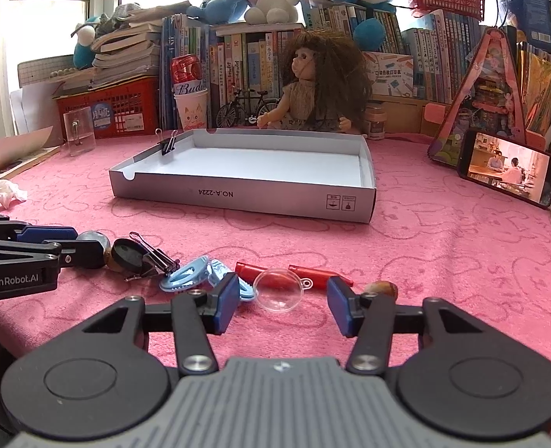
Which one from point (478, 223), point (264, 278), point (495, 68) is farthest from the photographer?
point (495, 68)

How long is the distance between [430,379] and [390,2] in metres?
0.819

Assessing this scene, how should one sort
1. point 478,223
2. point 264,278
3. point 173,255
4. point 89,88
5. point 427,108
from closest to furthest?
point 264,278 < point 173,255 < point 478,223 < point 427,108 < point 89,88

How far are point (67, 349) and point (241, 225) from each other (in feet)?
0.711

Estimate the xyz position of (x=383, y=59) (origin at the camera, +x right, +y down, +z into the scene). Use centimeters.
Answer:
(23.2, -35.3, 52.2)

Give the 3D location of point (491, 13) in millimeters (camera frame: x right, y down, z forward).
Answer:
(573, -550, 443)

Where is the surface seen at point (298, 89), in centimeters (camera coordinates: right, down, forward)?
(4.4, -26.4, 52.8)

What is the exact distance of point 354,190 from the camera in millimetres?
251

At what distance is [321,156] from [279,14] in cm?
39.6

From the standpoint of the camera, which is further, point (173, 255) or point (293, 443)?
point (173, 255)

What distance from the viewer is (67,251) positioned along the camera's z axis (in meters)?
0.158

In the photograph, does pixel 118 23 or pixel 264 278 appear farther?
pixel 118 23

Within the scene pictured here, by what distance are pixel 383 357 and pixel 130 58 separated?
2.541 feet

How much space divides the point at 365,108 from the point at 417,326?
1.744ft

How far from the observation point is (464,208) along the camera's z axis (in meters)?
0.288

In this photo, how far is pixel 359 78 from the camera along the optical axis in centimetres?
46.3

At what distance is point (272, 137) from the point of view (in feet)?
1.549

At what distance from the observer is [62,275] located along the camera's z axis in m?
0.197

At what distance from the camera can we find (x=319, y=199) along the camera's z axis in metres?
0.262

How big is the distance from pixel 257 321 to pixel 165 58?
67.4 centimetres

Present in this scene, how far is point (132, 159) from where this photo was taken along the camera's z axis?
0.349 m

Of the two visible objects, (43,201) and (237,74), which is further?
(237,74)

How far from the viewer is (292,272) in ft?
0.623
